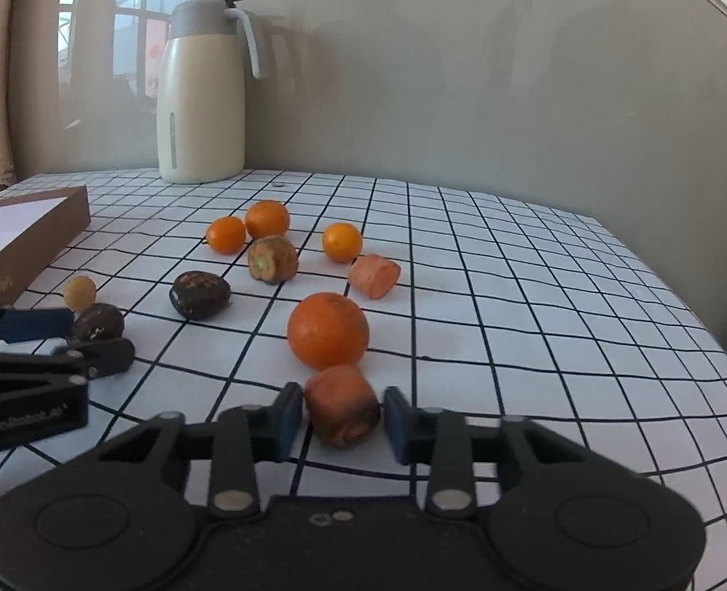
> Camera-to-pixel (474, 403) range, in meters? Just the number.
0.184
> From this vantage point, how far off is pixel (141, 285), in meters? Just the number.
0.248
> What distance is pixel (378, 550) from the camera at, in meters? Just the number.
0.045
